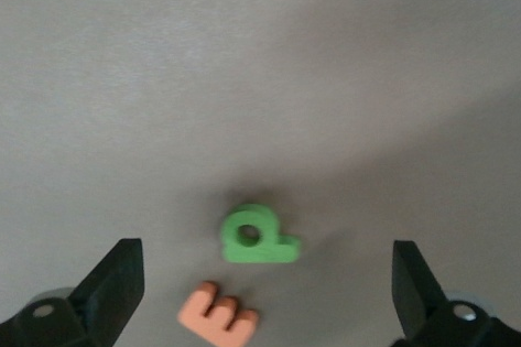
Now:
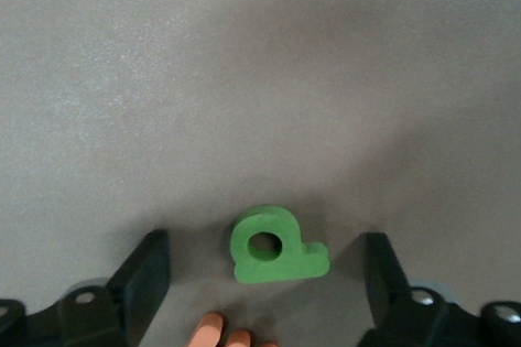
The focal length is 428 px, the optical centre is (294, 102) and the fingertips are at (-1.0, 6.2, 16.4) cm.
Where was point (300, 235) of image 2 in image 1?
[278, 229]
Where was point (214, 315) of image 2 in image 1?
[206, 283]
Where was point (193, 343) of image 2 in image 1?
[190, 303]
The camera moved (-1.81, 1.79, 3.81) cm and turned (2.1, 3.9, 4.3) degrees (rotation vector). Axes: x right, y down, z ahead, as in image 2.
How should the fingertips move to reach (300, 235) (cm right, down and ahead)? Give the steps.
Same point in image 1: (278, 229)
Lens distortion: small
Without the rotation = (278, 229) rotated by (-2.1, -3.9, -4.3) degrees = (259, 249)
Shift in x = 259 - 300 = -41 px
Pixels from centre = 259 - 294 = -35 px
Depth = (focal length * move right - pixels from centre * move ahead) / shift = (428 * (-1.81) - (-35) * 3.81) / (-41) = (-774.68 - (-133.35)) / (-41) = -641.33 / (-41) = 15.6 cm
Right of the camera = (x - centre x) * depth / focal length = (300 - 294) * 15.6 / 428 = 0.2 cm
Down from the camera = (y - centre y) * depth / focal length = (235 - 102) * 15.6 / 428 = 4.8 cm
Offset = (right, down, depth) - fingertips = (0.2, 4.8, 15.6) - (-1.0, 6.2, 16.4) = (1.2, -1.4, -0.8) cm
If I closed now, would that point be between the fingertips? maybe
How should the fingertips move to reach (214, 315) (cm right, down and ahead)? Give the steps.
Same point in image 1: (206, 283)
Lens distortion: small
Without the rotation = (206, 283) rotated by (-2.1, -3.9, -4.3) degrees = (188, 312)
Shift in x = 188 - 214 = -26 px
Pixels from centre = 188 - 294 = -106 px
Depth = (focal length * move right - pixels from centre * move ahead) / shift = (428 * (-1.81) - (-106) * 3.81) / (-26) = (-774.68 - (-403.86)) / (-26) = -370.82 / (-26) = 14.3 cm
Right of the camera = (x - centre x) * depth / focal length = (214 - 294) * 14.3 / 428 = -2.7 cm
Down from the camera = (y - centre y) * depth / focal length = (315 - 102) * 14.3 / 428 = 7.1 cm
Offset = (right, down, depth) - fingertips = (-2.7, 7.1, 14.3) - (-1.0, 6.2, 16.4) = (-1.7, 0.9, -2.1) cm
If I closed now, would that point be between the fingertips? yes
